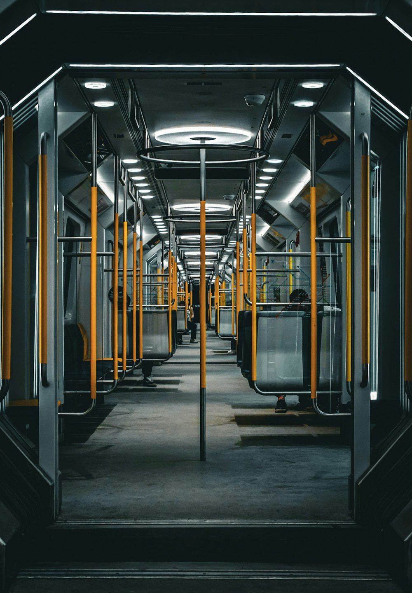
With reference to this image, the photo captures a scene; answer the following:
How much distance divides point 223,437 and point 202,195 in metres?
2.23

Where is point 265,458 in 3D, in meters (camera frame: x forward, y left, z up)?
(5.39, -0.45, -1.22)

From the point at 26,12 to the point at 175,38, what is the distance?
76cm

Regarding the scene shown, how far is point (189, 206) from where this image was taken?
11812 millimetres

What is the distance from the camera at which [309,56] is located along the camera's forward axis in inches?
149

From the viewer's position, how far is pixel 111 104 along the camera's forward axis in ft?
18.6

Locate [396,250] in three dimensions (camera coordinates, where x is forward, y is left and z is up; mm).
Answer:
(5070, -1351, 325)

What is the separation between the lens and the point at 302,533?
347 cm

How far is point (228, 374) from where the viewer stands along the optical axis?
12.6 meters

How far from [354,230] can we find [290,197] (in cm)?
664

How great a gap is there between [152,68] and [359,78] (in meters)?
1.11

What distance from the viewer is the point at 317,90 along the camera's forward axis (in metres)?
5.23

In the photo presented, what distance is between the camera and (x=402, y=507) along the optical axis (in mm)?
3312

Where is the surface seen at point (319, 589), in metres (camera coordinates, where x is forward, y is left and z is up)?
(3.00, -0.48, -1.23)

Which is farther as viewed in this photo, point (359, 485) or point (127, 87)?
point (127, 87)

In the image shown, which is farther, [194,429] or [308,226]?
[308,226]

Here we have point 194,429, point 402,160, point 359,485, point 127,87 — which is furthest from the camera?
point 194,429

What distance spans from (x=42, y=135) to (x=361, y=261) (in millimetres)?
1795

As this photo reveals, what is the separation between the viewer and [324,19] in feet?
12.1

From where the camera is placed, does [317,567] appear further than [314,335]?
No

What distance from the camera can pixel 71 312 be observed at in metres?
8.42

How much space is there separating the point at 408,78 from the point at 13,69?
6.72 feet

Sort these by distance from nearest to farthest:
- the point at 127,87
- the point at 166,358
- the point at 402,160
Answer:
the point at 402,160
the point at 127,87
the point at 166,358
